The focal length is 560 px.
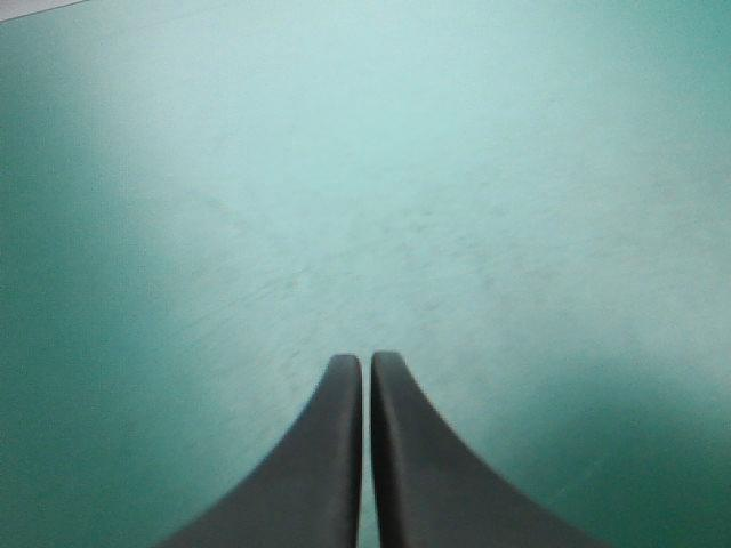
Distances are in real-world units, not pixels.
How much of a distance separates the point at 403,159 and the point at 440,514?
0.352 m

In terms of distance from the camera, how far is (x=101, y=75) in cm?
43.3

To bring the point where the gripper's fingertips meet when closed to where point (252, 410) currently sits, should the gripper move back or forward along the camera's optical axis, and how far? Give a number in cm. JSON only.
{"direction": "forward", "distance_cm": 18.0}

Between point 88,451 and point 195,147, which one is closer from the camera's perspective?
point 88,451

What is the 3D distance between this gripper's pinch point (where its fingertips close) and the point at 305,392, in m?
0.196

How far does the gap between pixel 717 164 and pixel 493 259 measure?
0.642 ft

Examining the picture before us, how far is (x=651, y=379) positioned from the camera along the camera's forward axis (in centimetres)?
32.1

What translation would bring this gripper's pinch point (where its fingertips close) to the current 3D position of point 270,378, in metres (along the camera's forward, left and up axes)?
(0.190, 0.052, -0.042)

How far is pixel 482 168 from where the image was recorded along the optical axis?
0.402 m

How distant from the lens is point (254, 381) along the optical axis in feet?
1.013

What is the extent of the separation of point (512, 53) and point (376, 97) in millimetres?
128

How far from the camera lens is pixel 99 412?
29.4 centimetres

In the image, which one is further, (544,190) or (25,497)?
(544,190)

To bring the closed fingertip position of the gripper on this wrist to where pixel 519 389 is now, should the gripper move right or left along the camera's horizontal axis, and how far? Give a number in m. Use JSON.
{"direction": "right", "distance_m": 0.085}

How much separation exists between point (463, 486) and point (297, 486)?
2.0 cm

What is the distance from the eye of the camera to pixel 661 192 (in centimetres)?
39.8

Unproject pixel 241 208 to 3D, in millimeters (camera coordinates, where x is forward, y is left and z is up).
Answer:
(373, 79, 24)

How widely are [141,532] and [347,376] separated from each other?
0.718ft

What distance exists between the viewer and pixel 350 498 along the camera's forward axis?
7.6 centimetres

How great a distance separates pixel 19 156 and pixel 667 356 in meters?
0.428

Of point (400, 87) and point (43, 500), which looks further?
point (400, 87)

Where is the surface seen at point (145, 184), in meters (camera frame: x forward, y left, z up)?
(0.379, 0.144, 0.041)

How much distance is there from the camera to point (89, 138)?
1.304 feet

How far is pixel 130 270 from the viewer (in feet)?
1.122

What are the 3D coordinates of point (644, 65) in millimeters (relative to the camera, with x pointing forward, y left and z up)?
(472, -234, 149)
